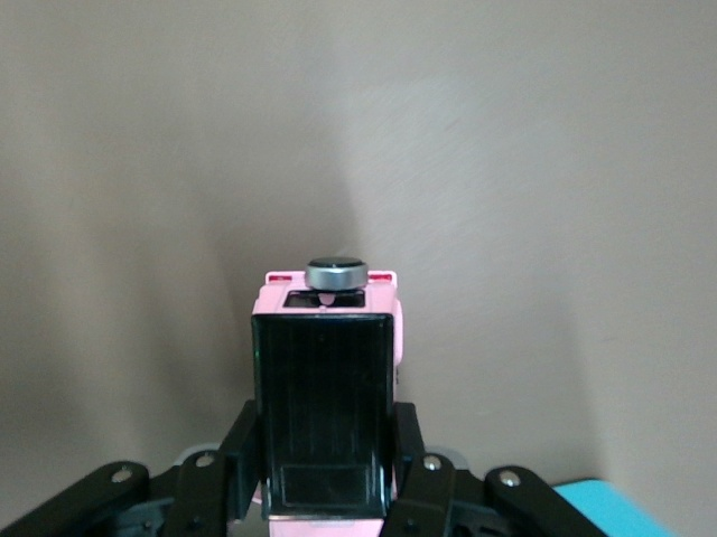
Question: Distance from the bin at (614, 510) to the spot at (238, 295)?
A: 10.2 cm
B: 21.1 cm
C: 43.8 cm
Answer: B

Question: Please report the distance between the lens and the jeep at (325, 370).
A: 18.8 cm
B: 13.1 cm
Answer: B

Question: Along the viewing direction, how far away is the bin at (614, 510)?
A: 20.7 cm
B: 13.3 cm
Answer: A

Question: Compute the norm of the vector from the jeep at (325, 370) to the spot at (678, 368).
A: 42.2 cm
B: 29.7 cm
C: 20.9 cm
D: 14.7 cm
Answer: C

